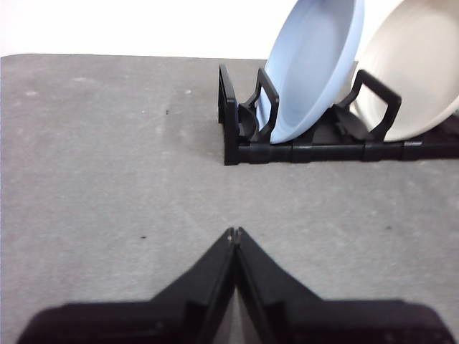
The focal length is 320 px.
the plate at 310,62 alignment move from the gripper's centerline (cm):
right 8.9 and up 5.7
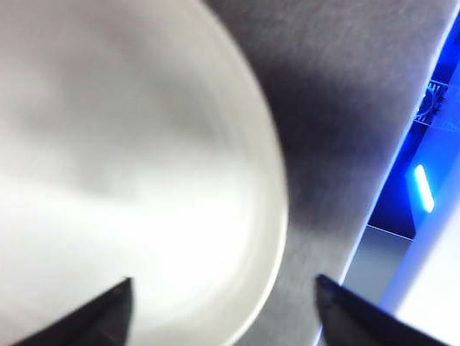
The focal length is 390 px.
the plate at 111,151 alignment move from the gripper's centerline (cm):
left 4.7 and up 3.6
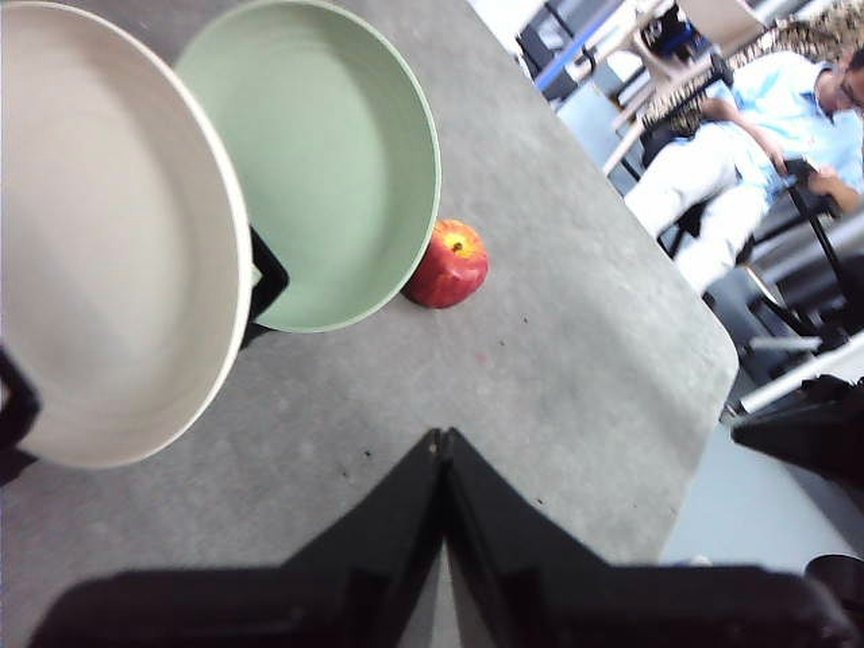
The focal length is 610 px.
the green plate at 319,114 alignment move from the gripper's centerline (cm):
left 7.6 and up 6.0
